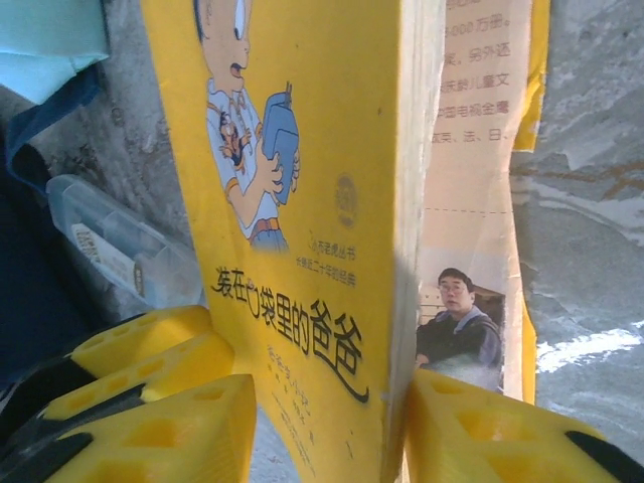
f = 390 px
Give the depth of the spot at (564, 395) relative to the camera. Reply in plain English.
Answer: It's about 11.8 centimetres away.
The spot at (99, 52) is how far from the camera? Reply in plain English.
Answer: Looks like 18.6 centimetres.
Estimate the camera's range to the spot at (101, 221). Reply in plain English.
Answer: About 22.3 centimetres from the camera.
Camera distance of the spot at (613, 384)? Reply in plain English.
Answer: It's about 10.9 centimetres away.
How much distance separates the camera from the spot at (295, 102)? Reply in plain English.
Answer: About 8.5 centimetres.
What distance separates the spot at (493, 267) from the camera? Reply in plain English.
Answer: Roughly 11.6 centimetres.
Guess how far the spot at (472, 340) is from the lens. Reply in plain English.
Answer: Roughly 12.5 centimetres.
Work out how far the spot at (101, 221) is from the spot at (613, 384). Reply in plain English.
Answer: I get 24.3 centimetres.
